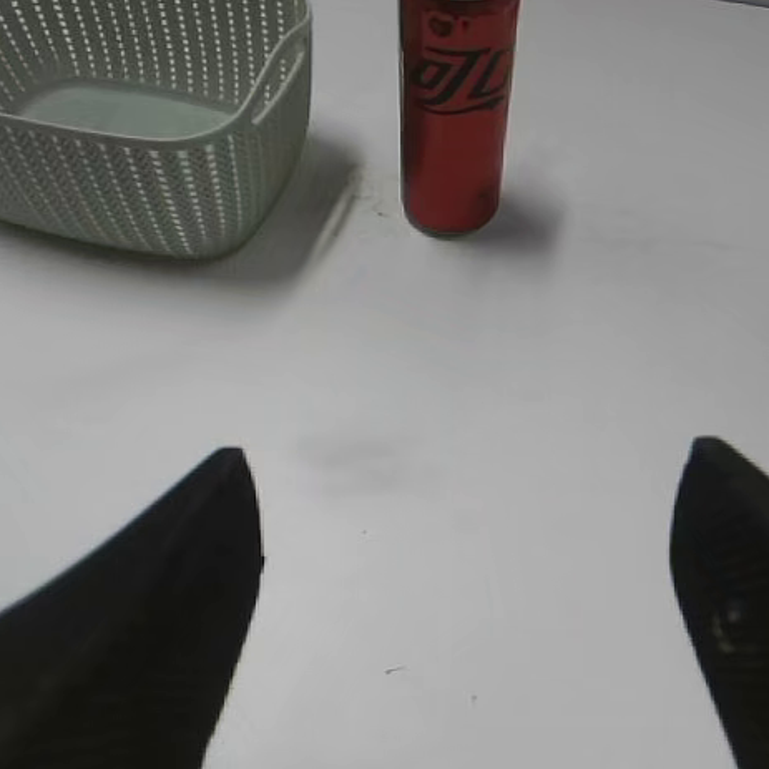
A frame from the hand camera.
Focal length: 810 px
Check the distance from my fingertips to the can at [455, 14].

It measures 10.9 inches.

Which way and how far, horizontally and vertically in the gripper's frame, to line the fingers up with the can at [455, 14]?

Shift 0.1 inches to the left and 2.2 inches up.

